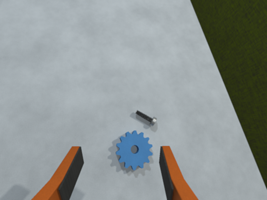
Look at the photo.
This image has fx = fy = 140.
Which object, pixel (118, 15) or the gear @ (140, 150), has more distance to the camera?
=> Pixel (118, 15) is more distant.
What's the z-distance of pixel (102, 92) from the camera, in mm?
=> About 233 millimeters.
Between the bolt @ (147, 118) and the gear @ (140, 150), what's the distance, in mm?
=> Around 49 millimeters, point to point.
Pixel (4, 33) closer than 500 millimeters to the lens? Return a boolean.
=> true
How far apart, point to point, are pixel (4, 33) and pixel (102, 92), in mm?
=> approx 196 millimeters
